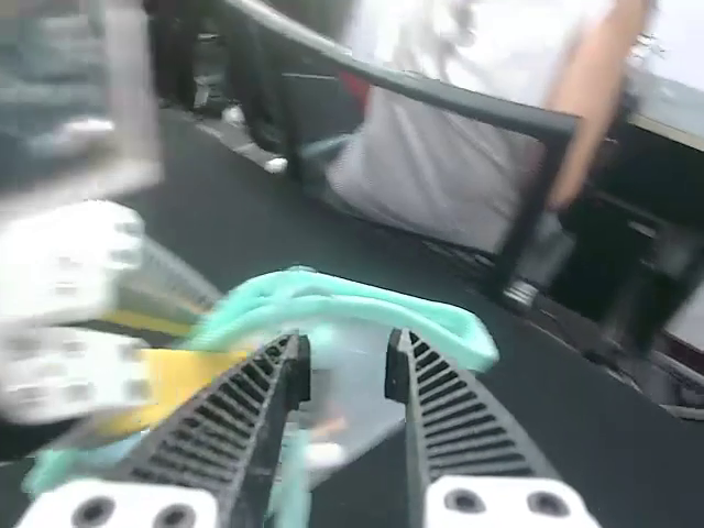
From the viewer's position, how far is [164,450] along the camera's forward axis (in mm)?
85

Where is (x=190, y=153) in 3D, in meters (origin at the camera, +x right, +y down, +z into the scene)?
(-0.195, -0.130, 0.630)

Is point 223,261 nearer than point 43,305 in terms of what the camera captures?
No

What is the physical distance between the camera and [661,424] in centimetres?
41.6

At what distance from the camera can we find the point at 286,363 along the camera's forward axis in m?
0.12

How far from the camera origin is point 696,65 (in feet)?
3.69

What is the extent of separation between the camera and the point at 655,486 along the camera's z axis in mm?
372

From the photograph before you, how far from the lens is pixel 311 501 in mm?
327

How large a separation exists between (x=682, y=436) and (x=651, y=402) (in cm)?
3.4

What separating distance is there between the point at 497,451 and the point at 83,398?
10.0 cm

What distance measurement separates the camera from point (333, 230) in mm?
552

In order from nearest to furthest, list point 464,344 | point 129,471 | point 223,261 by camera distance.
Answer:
point 129,471 < point 464,344 < point 223,261

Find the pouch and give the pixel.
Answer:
(331,290)

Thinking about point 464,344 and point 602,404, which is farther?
point 602,404

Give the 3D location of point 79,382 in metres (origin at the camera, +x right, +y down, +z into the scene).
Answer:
(-0.067, 0.032, 0.127)

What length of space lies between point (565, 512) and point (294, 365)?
0.07 metres

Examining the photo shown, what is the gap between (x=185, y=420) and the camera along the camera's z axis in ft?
0.30
